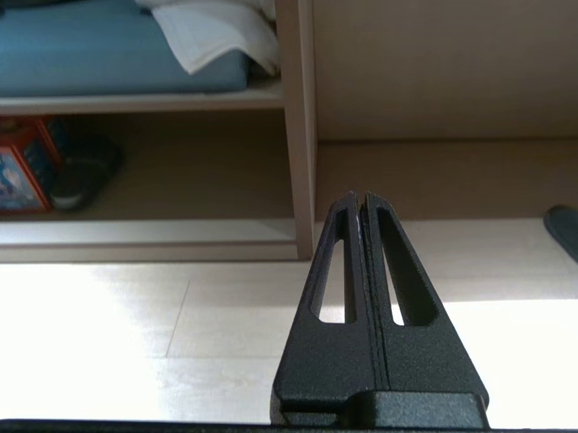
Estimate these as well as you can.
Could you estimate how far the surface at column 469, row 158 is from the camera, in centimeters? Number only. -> 120.6
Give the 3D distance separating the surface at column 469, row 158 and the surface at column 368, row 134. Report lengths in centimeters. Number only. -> 33.1
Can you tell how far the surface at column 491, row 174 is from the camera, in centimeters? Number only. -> 114.4
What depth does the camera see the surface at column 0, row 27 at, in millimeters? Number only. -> 755
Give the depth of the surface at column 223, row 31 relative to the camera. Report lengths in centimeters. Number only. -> 66.4
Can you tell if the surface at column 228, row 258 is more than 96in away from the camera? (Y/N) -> N
